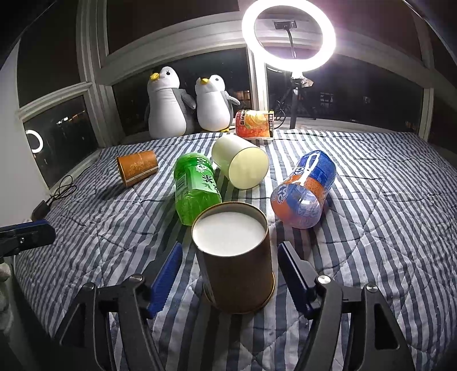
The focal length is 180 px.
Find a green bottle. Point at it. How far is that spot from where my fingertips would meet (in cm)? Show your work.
Where the fingertips would meet: pixel (230, 246), depth ~ 12.9 cm
Green bottle: pixel (197, 192), depth ~ 20.8 cm
Ahead = object depth - fingertip depth = 20.8 - 12.9 = 7.9 cm
Right of the fingertips ~ -3.9 cm
Down from the fingertips ~ -4.3 cm
Straight-line distance = sqrt(ahead**2 + right**2 + down**2) = sqrt(7.9**2 + (-3.9)**2 + (-4.3)**2) = 9.8 cm
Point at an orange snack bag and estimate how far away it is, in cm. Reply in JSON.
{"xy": [251, 124], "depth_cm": 41.9}
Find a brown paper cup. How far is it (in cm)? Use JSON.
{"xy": [135, 166], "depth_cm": 33.5}
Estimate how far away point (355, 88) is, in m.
0.468
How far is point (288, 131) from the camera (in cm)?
48.9
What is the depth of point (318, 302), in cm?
6.1
